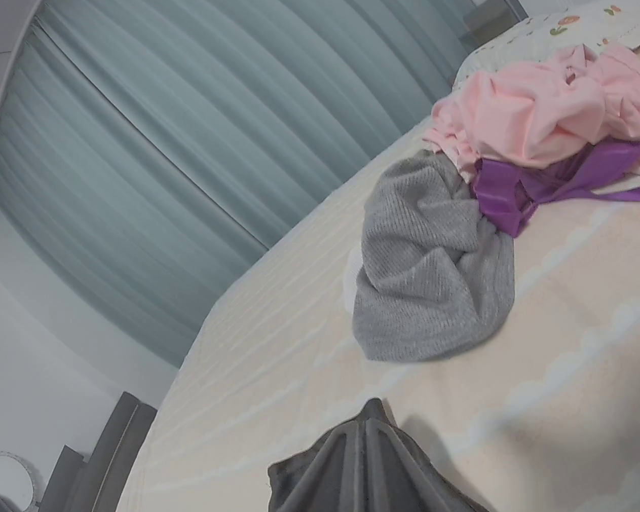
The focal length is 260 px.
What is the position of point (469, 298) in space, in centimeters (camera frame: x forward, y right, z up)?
(15.3, 9.8, -2.6)

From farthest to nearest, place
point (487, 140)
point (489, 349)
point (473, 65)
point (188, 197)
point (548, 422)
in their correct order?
point (188, 197) → point (473, 65) → point (487, 140) → point (489, 349) → point (548, 422)

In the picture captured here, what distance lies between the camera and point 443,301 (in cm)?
17.7

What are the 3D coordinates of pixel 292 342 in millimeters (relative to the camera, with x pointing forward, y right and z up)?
(370, -42, -125)

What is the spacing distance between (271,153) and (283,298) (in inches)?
40.00

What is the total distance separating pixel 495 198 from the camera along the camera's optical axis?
201 millimetres

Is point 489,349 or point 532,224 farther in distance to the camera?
point 532,224

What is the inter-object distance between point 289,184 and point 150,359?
214.4cm

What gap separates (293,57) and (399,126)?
0.607m

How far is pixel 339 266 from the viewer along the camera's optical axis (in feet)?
1.444

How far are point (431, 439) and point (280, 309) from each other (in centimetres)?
39.8

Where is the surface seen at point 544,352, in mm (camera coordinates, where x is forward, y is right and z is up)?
(119, 138, -56)

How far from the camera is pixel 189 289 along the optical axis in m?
1.826

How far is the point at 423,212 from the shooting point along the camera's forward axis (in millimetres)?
197

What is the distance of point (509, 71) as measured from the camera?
7.19 inches

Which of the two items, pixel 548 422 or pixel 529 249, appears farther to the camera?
pixel 529 249

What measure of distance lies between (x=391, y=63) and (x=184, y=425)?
1548 millimetres

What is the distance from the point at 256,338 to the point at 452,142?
46.2 centimetres

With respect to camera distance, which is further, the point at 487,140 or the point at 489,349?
the point at 487,140

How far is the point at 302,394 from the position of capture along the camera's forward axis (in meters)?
0.269

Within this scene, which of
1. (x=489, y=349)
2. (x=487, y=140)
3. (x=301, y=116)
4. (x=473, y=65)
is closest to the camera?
(x=489, y=349)

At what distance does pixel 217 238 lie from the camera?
158.6 cm

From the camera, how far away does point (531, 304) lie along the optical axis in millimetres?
149
